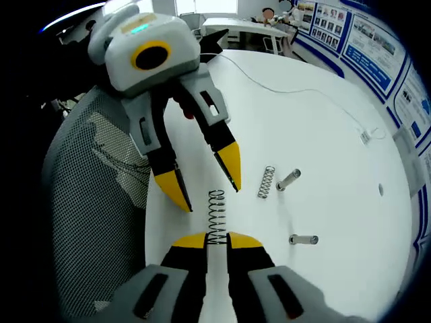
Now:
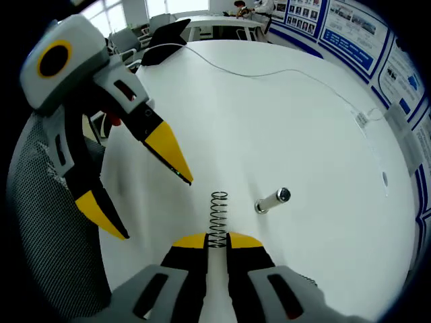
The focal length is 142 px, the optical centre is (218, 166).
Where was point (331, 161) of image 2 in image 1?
[332, 166]
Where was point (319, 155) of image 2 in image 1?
[323, 160]
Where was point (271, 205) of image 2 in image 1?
[286, 182]
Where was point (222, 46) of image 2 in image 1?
[255, 58]
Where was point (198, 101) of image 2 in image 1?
[238, 107]
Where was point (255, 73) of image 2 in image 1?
[282, 89]
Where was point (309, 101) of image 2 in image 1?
[322, 119]
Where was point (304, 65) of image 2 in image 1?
[323, 85]
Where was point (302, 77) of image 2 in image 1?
[320, 97]
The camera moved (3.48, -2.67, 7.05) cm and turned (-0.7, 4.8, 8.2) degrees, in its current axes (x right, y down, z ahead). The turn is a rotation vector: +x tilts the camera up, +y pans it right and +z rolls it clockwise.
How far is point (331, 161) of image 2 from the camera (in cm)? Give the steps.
In image 1: (332, 166)
Lens distortion: too large to triangulate
Estimated depth ≈ 17.8 cm
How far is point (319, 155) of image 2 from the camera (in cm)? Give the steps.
In image 1: (323, 160)
Lens distortion: too large to triangulate
Estimated depth ≈ 18.2 cm
